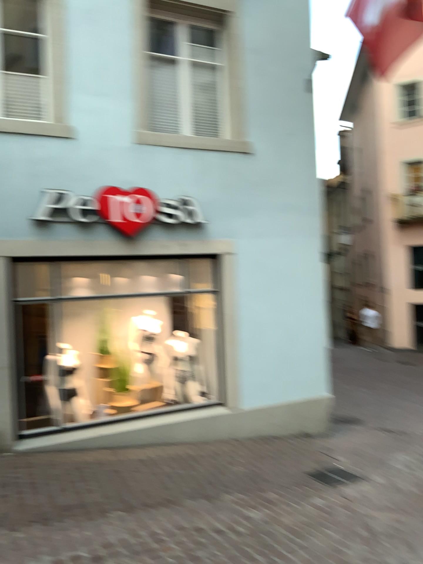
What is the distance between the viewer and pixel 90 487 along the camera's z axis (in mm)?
3822

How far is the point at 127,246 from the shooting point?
193 inches

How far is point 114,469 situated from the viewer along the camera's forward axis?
4.24 metres

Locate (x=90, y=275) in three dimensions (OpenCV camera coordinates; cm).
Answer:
(-127, 0, 496)

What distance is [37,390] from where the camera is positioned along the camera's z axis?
4.69 m

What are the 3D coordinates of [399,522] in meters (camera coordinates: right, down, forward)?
(1.45, 1.90, 3.63)

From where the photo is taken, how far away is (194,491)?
393cm

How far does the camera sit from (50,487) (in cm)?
375

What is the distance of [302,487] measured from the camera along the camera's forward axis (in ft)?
13.9

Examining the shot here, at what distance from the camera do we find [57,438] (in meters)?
4.73

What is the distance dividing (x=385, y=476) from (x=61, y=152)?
460cm

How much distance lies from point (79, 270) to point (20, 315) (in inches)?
28.8

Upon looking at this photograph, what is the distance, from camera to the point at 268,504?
379 centimetres

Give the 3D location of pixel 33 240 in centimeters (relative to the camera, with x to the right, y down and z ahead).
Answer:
(-174, -35, 461)
